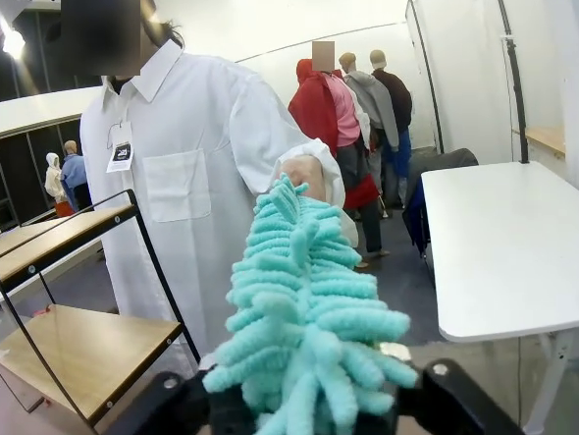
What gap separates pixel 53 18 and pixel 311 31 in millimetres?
5354

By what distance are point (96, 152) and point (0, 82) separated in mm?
6644

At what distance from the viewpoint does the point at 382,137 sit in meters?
3.223

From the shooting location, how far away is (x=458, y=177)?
1.367 metres

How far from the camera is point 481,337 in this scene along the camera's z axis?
1.691 feet

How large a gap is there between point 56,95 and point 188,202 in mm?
7376

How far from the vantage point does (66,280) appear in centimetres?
366.9

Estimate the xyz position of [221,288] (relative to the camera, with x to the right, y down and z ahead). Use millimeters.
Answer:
(-138, 143, 696)

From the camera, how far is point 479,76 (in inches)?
119.76

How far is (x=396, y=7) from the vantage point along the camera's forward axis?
4.979 m

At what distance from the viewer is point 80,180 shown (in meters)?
3.806

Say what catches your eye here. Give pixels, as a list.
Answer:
- teal strands [303, 343]

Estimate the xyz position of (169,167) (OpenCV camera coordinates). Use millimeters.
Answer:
(-224, -94, 628)

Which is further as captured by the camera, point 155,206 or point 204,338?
point 204,338

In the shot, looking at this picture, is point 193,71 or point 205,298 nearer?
point 193,71

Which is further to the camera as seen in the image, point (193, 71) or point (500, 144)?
point (500, 144)

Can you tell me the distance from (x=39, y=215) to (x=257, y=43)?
529.7 centimetres

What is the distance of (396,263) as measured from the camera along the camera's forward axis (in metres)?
2.578
